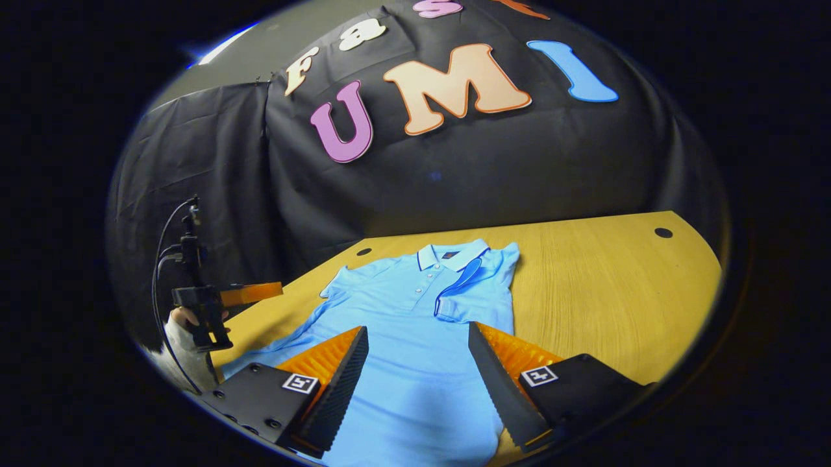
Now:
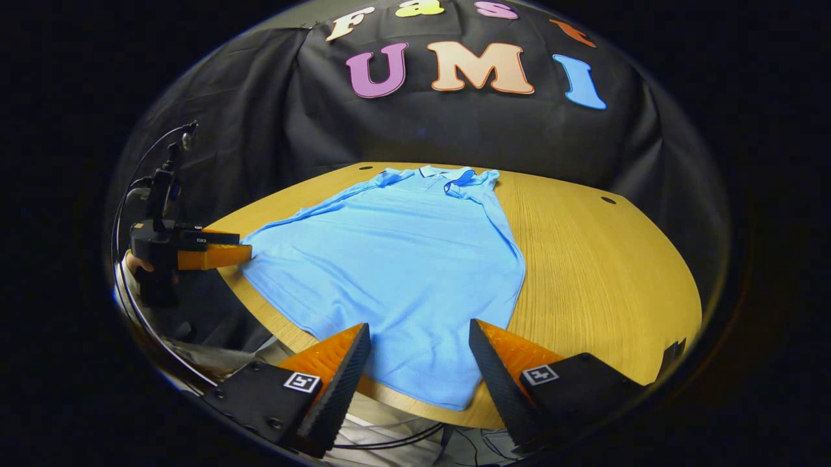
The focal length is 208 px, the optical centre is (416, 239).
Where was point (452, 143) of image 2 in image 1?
[454, 201]
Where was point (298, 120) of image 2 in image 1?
[289, 197]
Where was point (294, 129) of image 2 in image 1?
[288, 208]
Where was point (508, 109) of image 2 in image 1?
[508, 136]
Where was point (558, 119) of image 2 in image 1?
[574, 131]
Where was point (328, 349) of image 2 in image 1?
on the gripper
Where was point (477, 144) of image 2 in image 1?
[486, 197]
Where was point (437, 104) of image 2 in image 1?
[421, 153]
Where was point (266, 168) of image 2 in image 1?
[270, 256]
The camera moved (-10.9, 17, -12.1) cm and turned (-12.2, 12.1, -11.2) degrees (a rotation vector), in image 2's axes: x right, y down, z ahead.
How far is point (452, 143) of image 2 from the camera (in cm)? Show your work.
In image 1: (454, 201)
Lens distortion: too large to triangulate
Estimated depth ~ 68.8 cm
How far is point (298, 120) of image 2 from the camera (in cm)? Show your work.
In image 1: (289, 197)
Lens distortion: too large to triangulate
Estimated depth ~ 76.4 cm
